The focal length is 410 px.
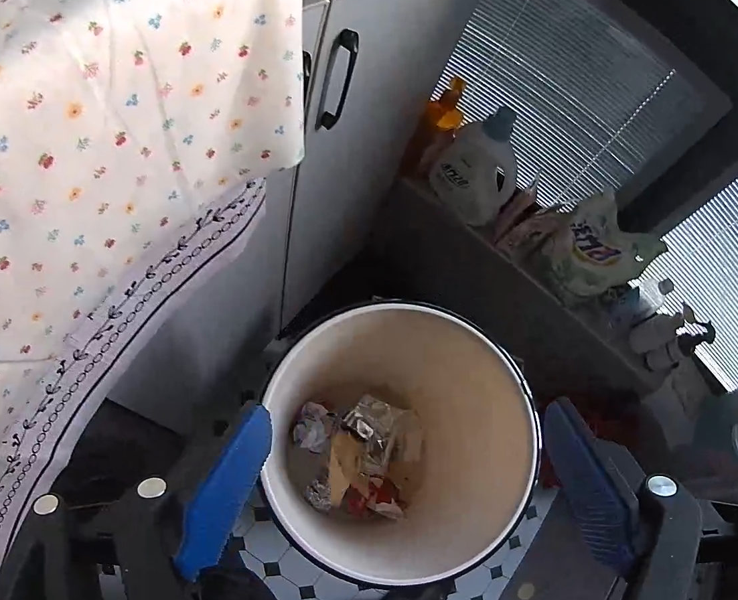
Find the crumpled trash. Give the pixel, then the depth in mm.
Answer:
(363, 460), 492 mm

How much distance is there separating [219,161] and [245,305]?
37.0 centimetres

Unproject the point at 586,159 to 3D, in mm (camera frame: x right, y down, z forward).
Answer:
(411, -271, 678)

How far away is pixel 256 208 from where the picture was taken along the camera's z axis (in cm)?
39.3

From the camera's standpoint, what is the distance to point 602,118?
0.599 m

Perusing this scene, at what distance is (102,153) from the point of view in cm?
16.8

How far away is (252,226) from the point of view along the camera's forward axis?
40.2cm

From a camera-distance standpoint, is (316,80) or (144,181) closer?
(144,181)

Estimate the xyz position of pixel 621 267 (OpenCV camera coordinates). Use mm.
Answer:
(471, -61, 667)

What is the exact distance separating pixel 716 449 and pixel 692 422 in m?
0.099

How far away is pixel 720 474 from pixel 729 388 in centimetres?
23.2

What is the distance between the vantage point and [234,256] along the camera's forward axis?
403 mm

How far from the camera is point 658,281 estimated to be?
2.284 feet

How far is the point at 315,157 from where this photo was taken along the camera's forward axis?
0.457 metres

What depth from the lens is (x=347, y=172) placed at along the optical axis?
0.584 metres

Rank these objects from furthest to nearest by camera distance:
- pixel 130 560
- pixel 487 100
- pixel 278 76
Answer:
1. pixel 487 100
2. pixel 278 76
3. pixel 130 560

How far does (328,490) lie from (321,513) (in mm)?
32

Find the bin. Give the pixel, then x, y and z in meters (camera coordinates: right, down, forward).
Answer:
(493,349), at (0.110, 0.045, 0.353)

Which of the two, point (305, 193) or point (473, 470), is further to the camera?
point (305, 193)
